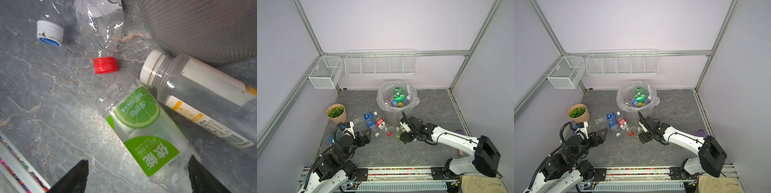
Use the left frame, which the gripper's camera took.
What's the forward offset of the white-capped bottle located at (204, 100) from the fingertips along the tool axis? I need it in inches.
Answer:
Roughly 1.5in.
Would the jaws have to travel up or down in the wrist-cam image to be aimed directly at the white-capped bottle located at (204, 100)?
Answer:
Up.
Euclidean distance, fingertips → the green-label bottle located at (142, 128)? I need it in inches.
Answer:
Roughly 1.3in.
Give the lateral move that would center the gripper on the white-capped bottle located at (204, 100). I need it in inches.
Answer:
Right: 2.5in.
